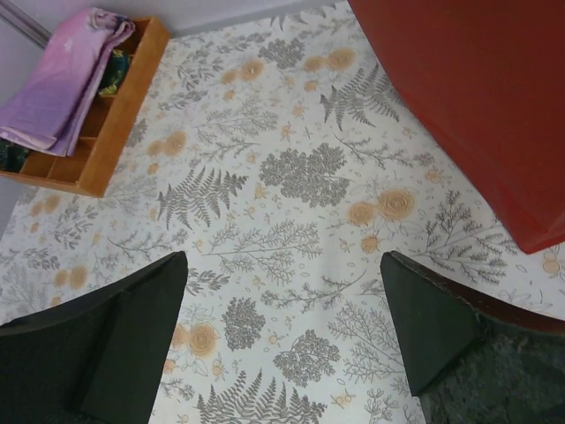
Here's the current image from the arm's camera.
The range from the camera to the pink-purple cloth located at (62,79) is 23.8 in.
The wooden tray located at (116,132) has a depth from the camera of 23.4 in.
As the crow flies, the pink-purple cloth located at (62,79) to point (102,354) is 27.0 in.
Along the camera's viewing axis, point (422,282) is 4.2 in out.
